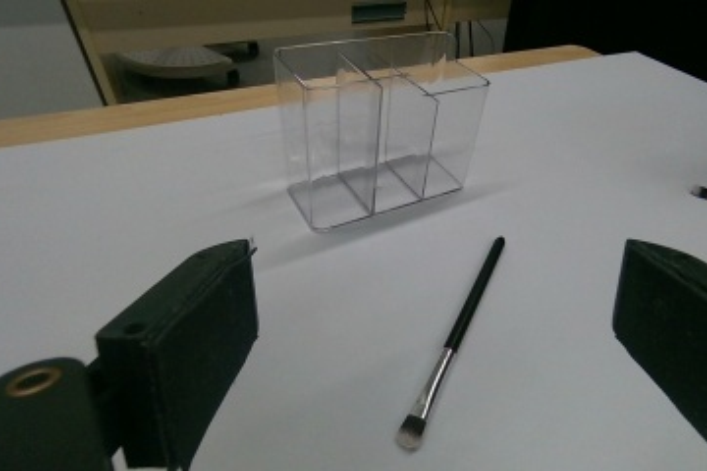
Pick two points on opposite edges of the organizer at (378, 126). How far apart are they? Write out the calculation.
True size ≈ 11.5 cm
Edges: (378, 38), (396, 209)
Apparent size = √((396 − 378)² + (209 − 38)²) = 172 px
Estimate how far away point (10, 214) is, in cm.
27.5
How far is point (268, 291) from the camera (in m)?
0.25
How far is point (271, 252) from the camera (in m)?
0.27
